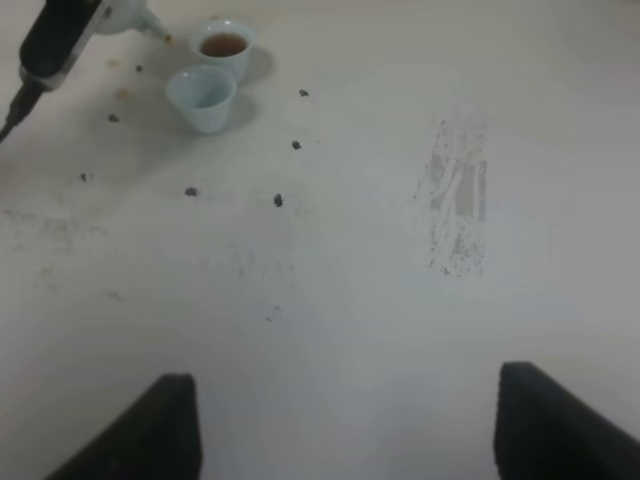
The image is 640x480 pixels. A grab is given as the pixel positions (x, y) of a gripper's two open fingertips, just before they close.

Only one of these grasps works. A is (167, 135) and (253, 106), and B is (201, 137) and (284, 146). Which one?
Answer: A

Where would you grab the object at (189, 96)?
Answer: [[175, 137], [240, 89]]

